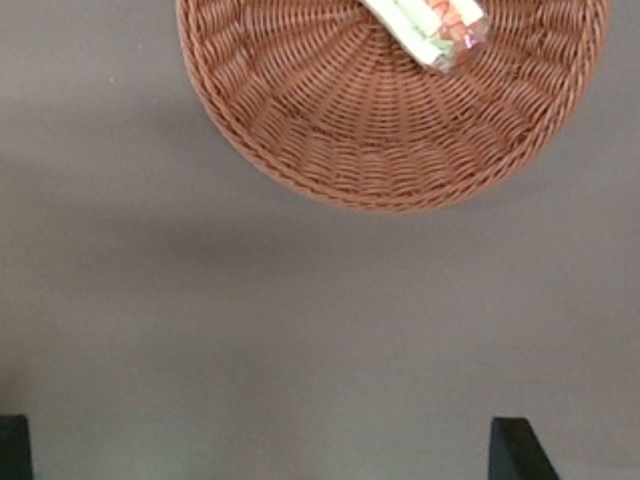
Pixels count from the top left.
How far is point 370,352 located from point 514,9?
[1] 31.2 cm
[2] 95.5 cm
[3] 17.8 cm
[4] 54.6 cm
[1] 31.2 cm
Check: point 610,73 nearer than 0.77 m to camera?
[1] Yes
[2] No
[1] Yes
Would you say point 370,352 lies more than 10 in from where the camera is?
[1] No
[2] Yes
[2] Yes
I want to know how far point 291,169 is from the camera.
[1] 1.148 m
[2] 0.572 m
[2] 0.572 m
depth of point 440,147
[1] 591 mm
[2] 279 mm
[1] 591 mm
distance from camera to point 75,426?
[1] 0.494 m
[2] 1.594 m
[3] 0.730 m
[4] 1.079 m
[3] 0.730 m
